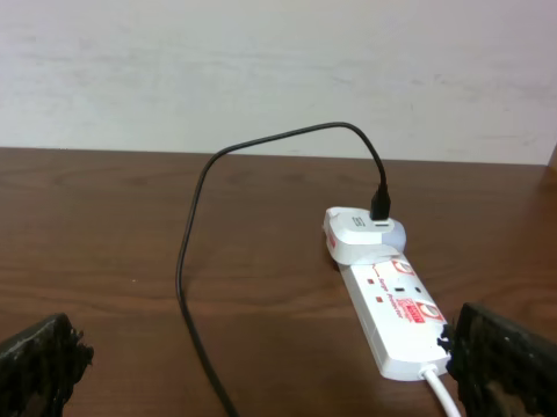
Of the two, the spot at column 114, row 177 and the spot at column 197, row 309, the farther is the spot at column 114, row 177.
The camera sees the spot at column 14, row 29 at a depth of 47.5 centimetres.
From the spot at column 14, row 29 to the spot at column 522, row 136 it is 78.9 centimetres.
